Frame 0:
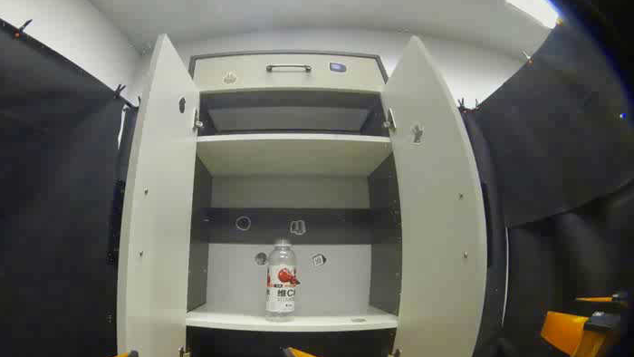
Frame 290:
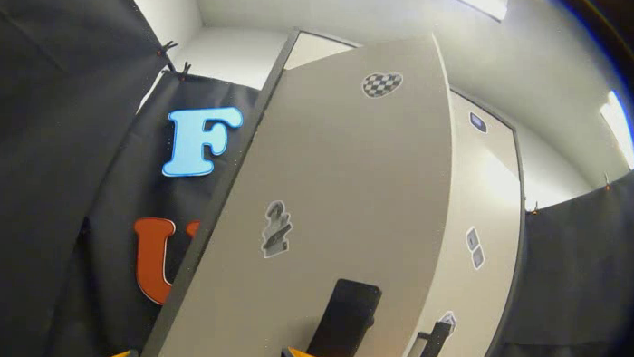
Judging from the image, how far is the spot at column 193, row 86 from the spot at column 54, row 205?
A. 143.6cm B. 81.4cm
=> B
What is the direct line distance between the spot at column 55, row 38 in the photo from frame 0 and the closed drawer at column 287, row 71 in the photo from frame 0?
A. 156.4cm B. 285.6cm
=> A
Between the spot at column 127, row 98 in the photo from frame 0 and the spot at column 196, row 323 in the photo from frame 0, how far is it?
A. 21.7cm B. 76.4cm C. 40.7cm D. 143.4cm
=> D
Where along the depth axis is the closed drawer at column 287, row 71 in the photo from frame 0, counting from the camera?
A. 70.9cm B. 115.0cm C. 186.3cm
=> A
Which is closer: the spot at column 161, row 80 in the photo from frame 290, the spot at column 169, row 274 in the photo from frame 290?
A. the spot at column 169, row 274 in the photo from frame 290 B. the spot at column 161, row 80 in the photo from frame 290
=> A
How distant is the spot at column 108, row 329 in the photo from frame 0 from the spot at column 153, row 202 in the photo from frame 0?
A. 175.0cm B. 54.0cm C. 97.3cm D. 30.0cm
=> C
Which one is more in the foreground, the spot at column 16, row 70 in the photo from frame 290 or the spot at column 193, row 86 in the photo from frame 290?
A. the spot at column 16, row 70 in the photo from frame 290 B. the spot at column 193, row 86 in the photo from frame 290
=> A
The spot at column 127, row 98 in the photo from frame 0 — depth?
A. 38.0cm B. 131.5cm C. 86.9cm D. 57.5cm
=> B
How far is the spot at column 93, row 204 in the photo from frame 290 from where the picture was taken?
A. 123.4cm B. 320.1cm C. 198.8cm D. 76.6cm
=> D
